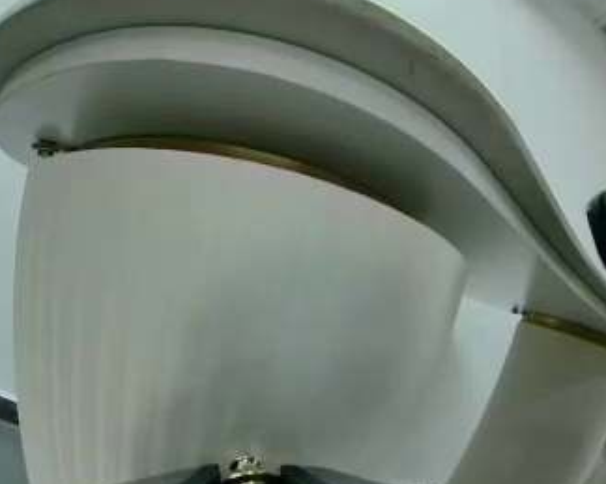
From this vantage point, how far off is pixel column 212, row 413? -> 0.096m
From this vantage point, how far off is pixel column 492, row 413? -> 0.504m
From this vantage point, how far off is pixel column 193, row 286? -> 0.101m
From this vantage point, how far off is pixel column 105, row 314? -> 0.092m
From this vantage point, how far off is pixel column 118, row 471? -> 0.079m
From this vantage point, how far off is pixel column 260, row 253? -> 0.108m
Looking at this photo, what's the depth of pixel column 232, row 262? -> 0.105m
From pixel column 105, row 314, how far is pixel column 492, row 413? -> 0.734m
